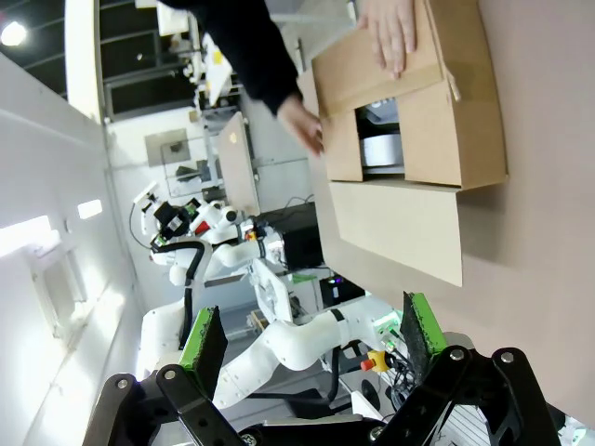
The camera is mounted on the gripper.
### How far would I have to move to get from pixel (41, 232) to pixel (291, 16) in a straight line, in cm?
266.7 centimeters

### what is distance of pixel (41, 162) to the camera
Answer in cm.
264.9 centimeters

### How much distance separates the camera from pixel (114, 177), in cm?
548.0 centimeters

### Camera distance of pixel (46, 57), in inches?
176.8 inches

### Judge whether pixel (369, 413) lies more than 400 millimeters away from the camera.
Yep

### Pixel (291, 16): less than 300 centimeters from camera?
Yep

